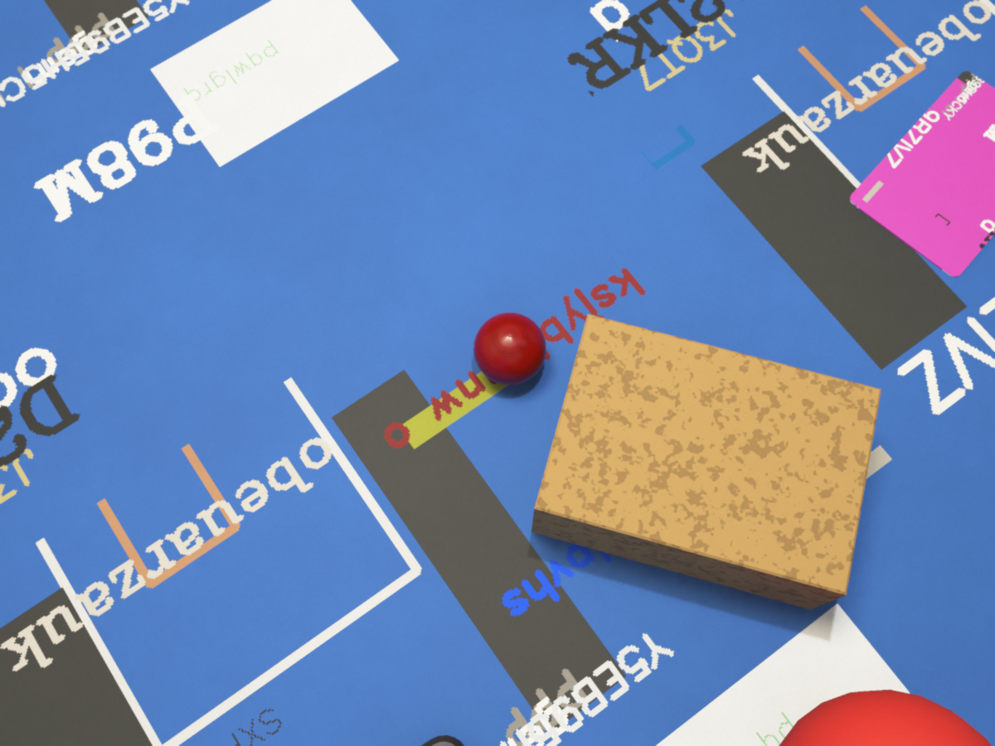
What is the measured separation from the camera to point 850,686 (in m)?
0.368

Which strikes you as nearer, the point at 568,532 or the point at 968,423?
the point at 568,532

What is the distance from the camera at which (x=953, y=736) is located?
1.002ft

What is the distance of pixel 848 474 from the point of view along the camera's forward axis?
34.9 cm

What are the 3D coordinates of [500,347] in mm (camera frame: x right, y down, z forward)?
(1, -9, 383)

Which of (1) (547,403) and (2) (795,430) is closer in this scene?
(2) (795,430)

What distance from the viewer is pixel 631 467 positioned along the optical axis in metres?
0.350

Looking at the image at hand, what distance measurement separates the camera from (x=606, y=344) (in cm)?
36.4

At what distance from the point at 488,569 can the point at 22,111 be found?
0.924ft

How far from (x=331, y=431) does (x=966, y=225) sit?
0.271 m

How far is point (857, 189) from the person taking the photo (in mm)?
432

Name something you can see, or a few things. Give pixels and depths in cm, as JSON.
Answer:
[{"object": "box", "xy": [710, 463], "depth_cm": 35.0}]

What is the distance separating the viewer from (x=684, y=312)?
415mm

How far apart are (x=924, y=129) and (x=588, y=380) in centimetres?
20.0

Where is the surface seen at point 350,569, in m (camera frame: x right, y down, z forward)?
(-0.054, 0.073, 0.383)

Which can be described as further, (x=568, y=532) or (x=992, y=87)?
(x=992, y=87)

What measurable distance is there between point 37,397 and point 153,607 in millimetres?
97

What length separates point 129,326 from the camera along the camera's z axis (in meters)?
0.415
